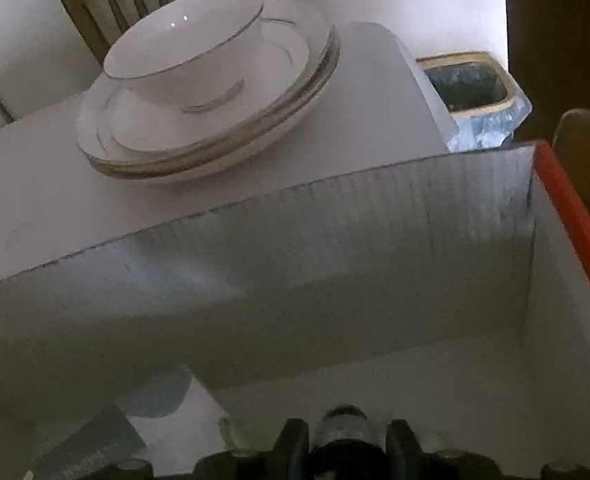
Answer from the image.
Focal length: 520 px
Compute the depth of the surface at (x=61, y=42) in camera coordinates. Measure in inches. approx. 40.1 in
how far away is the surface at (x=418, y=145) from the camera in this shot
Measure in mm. approx. 283 mm
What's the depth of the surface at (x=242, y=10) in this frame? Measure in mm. approx. 292 mm
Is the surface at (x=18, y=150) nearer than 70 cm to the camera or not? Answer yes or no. yes
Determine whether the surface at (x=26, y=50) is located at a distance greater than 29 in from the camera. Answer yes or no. yes
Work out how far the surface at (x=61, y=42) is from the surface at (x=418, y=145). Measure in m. approx. 1.027 m
